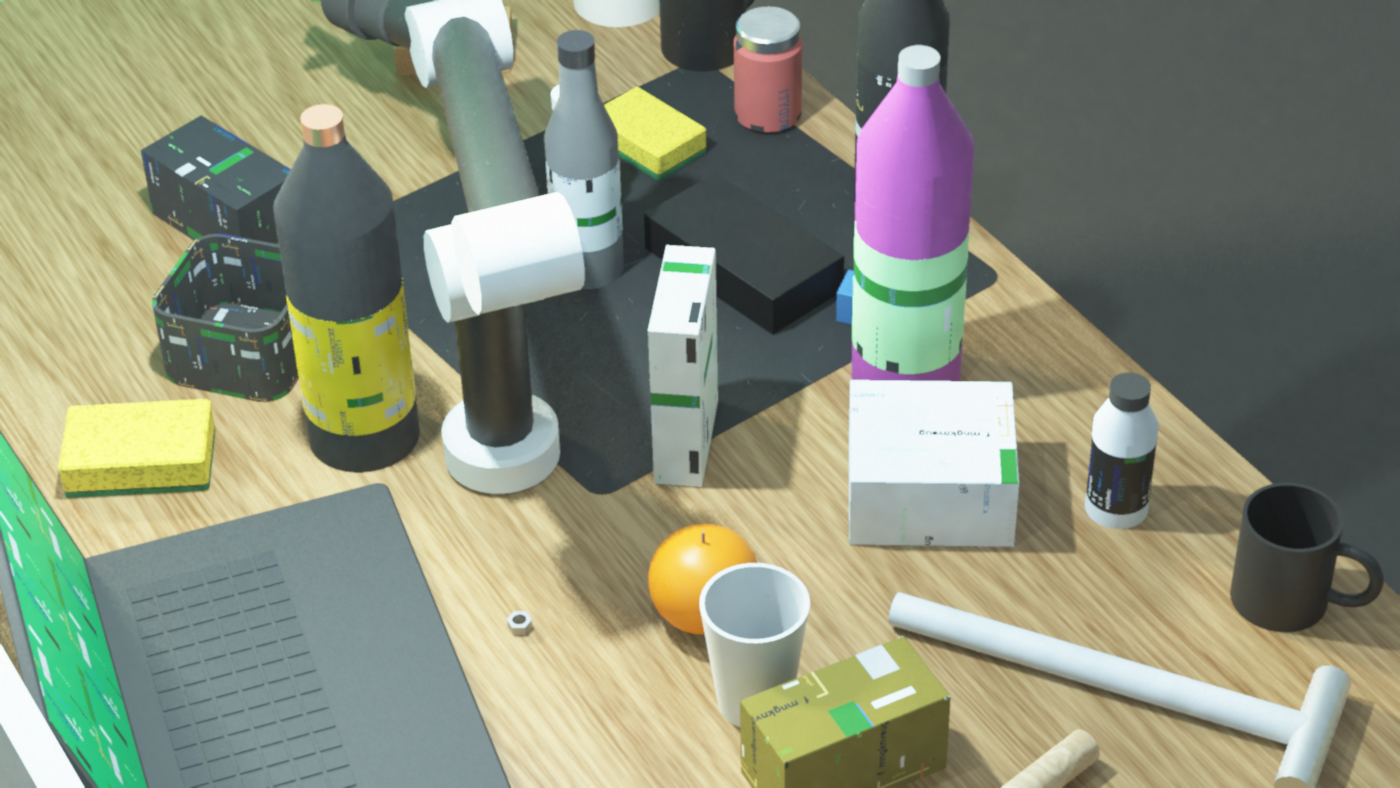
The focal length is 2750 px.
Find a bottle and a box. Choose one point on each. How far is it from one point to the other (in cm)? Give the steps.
Bottle: at (1122, 454), depth ≈ 204.1 cm
Box: at (932, 463), depth ≈ 205.2 cm
Difference across the image ≈ 14.0 cm
Depth difference = 205.2 − 204.1 = 1.1 cm
Total distance = √(difference across the image² + depth difference²) = √(14.0² + 1.1²) = 14.0 cm
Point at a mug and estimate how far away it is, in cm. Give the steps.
Location: (1293, 559)
Edge pixels: (1267, 485), (1319, 619)
Size in the image = √((1319 − 1267)² + (619 − 485)²) = 144 px
True size ≈ 10.5 cm
Depth = focal length × true size ÷ size in the image = 2750 × 10.5 ÷ 144 = 200.5 cm
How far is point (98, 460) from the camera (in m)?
2.12
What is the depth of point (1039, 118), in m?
3.63
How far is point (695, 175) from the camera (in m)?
2.43
